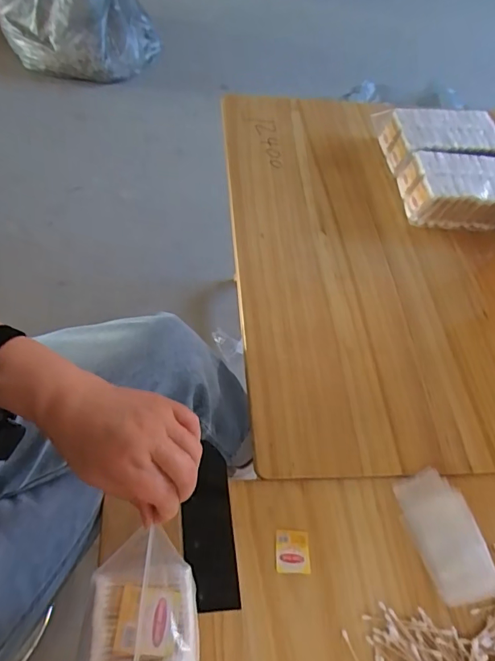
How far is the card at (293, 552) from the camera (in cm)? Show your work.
Endpoints: (293, 530), (293, 574)
True size ≈ 5.2 cm
Size in pixels = 574 - 530 = 44 px
Focal length ≈ 440 px
Depth = focal length · true size / size in pixels = 440 · 5.2 / 44 = 52.0 cm
